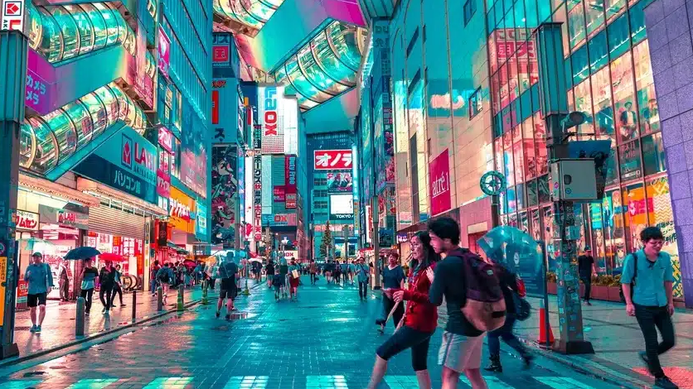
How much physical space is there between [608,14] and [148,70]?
24.8 m

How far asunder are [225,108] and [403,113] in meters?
31.2

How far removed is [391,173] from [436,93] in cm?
1847

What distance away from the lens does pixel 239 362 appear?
8932 mm

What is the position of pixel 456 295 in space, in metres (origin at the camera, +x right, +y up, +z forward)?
(0.86, -0.80, 4.69)

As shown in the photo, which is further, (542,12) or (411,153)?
(411,153)

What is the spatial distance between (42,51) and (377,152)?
5487 centimetres

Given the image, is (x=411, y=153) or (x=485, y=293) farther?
(x=411, y=153)

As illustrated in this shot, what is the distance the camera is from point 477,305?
182 inches

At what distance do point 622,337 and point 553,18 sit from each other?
1661 cm

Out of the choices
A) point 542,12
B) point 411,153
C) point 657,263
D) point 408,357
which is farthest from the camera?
point 411,153

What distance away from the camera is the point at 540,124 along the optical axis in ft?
83.4

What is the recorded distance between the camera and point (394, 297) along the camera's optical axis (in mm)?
5621

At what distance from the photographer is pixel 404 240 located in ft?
182

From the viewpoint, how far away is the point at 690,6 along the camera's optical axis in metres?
15.0

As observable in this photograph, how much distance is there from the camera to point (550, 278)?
24733mm

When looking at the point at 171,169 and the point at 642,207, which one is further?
the point at 171,169

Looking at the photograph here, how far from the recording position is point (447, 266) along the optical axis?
15.5 feet

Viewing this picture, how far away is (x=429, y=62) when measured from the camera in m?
43.4

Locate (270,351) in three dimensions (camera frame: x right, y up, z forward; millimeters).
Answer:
(-1356, -2786, 10228)

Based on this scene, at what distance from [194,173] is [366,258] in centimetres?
3034

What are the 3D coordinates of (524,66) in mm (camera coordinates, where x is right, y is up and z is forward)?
(8175, 5935, 27585)

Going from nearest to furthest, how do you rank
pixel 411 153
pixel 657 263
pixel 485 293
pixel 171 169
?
pixel 485 293
pixel 657 263
pixel 171 169
pixel 411 153
